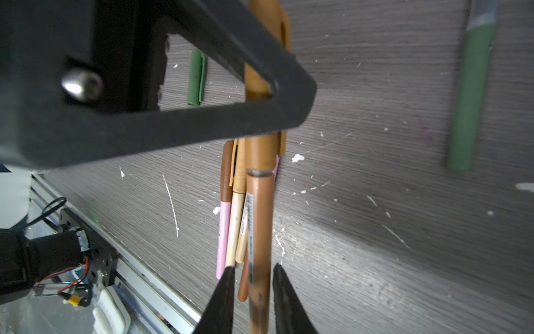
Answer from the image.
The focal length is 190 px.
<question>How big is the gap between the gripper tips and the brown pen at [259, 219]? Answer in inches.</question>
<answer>approx. 1.3 in</answer>
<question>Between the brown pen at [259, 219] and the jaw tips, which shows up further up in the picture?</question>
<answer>the brown pen at [259, 219]</answer>
